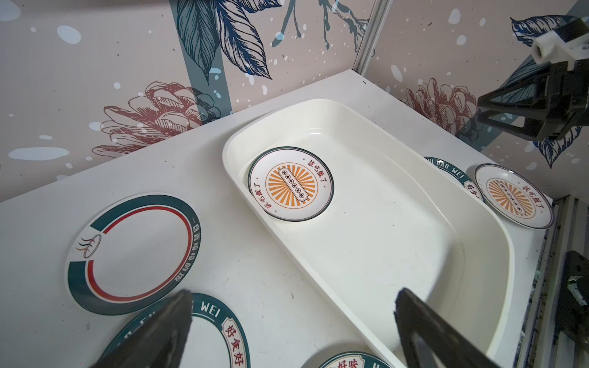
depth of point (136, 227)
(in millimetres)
347 mm
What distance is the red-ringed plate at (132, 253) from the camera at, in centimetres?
32.5 cm
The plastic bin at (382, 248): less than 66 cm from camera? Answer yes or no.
Yes
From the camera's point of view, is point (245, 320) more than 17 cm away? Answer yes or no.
Yes
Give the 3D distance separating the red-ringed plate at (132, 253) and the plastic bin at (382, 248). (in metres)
0.426 m
